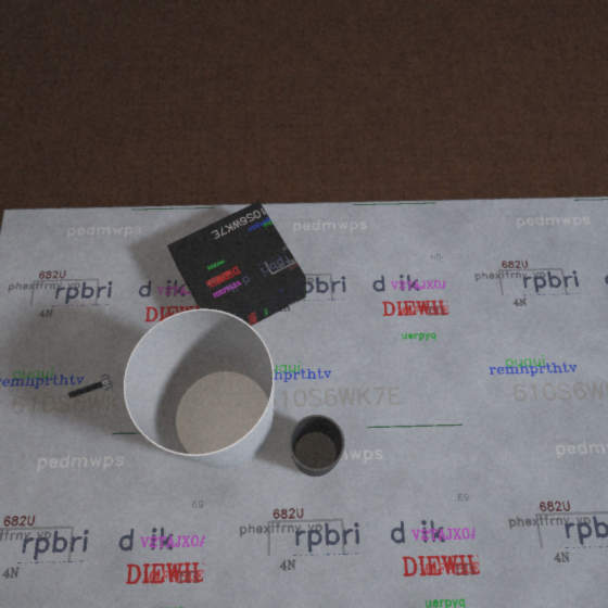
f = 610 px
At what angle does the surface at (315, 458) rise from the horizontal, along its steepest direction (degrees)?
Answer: 0°
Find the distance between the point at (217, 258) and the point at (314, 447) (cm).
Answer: 18.1 cm
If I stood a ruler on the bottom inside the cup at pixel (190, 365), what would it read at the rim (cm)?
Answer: 13.4 cm
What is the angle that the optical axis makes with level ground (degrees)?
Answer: 69°
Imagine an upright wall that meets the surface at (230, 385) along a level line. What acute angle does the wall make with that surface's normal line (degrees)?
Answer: 0°
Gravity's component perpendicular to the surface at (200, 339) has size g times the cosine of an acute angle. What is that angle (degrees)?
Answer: 87°
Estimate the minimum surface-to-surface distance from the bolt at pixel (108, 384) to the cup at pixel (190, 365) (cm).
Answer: 5.9 cm
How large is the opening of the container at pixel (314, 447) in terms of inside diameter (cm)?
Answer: 3.9 cm
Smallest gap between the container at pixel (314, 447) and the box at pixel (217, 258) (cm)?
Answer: 10.7 cm
